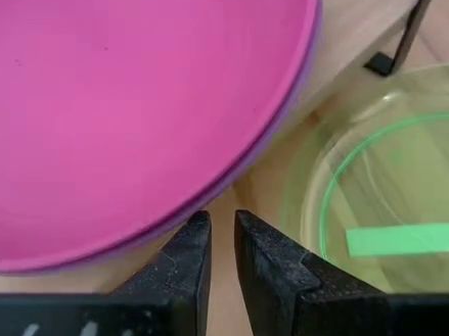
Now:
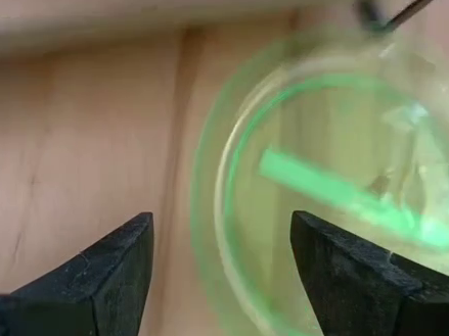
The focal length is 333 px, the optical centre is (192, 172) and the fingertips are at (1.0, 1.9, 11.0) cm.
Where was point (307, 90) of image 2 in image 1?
[355, 159]
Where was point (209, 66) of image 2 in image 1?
[261, 187]
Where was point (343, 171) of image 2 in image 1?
[435, 214]
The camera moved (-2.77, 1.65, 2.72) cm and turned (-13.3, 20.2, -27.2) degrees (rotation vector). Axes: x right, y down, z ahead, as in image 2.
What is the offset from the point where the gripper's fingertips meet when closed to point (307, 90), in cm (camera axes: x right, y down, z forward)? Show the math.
Same point in image 1: (355, 159)
Lens distortion: small
Corrected for the turn = (355, 159) rotated by (13.3, -20.2, 27.2) degrees = (237, 131)
Parallax in x = 237 - 307 = -70 px
Pixels from centre = 237 - 192 = 45 px
Depth = (focal length × move right - pixels from centre × move ahead) / parallax = (333 × (-2.77) - 45 × 2.72) / (-70) = (-922.41 - 122.4) / (-70) = -1044.81 / (-70) = 14.9 cm
Right of the camera = (x - centre x) × depth / focal length = (307 - 192) × 14.9 / 333 = 5.1 cm
Down from the camera = (y - centre y) × depth / focal length = (90 - 172) × 14.9 / 333 = -3.7 cm
Offset = (right, down, depth) - fingertips = (5.1, -3.7, 14.9) - (1.0, 1.9, 11.0) = (4.1, -5.6, 3.9) cm
Between the fingers? no
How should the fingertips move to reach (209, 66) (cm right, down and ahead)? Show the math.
Same point in image 1: (261, 187)
Lens distortion: small
Corrected for the turn = (261, 187) rotated by (13.3, -20.2, 27.2) degrees = (150, 114)
Parallax in x = 150 - 209 = -59 px
Pixels from centre = 150 - 192 = -42 px
Depth = (focal length × move right - pixels from centre × move ahead) / parallax = (333 × (-2.77) - (-42) × 2.72) / (-59) = (-922.41 - (-114.24)) / (-59) = -808.17 / (-59) = 13.7 cm
Right of the camera = (x - centre x) × depth / focal length = (209 - 192) × 13.7 / 333 = 0.7 cm
Down from the camera = (y - centre y) × depth / focal length = (66 - 172) × 13.7 / 333 = -4.4 cm
Offset = (right, down, depth) - fingertips = (0.7, -4.4, 13.7) - (1.0, 1.9, 11.0) = (-0.3, -6.3, 2.7) cm
Between the fingers? no
